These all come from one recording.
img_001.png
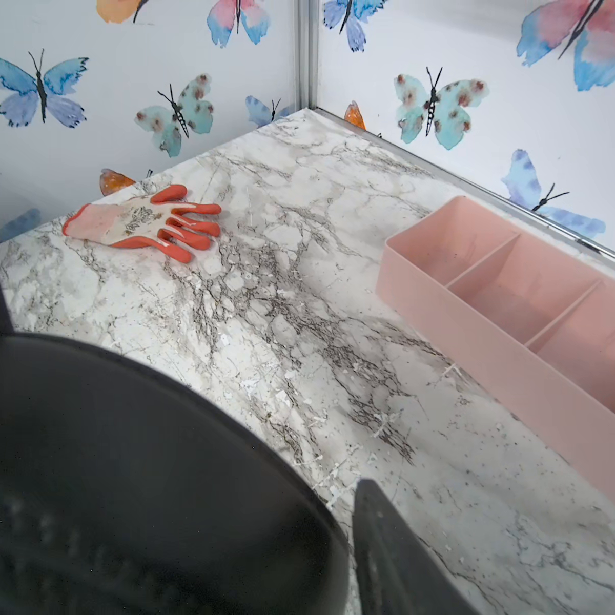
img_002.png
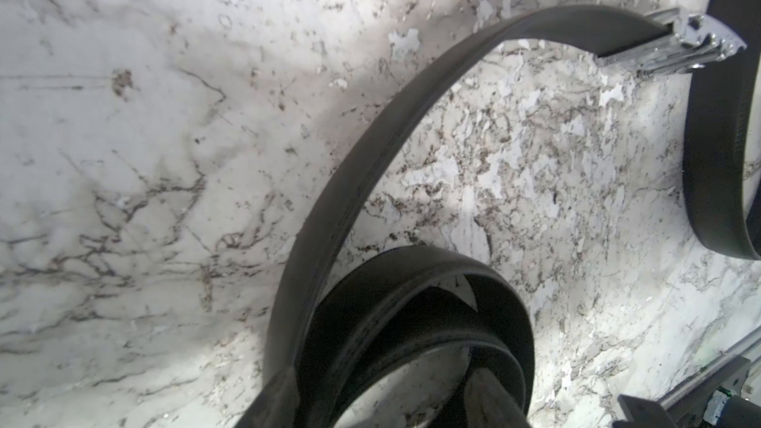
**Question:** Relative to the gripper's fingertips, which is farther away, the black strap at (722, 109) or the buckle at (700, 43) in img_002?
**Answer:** black strap

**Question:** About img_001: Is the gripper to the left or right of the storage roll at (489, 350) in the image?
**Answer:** left

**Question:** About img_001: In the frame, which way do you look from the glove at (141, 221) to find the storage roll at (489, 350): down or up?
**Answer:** down

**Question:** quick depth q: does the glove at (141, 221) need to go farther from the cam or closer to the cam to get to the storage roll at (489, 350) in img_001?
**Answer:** closer

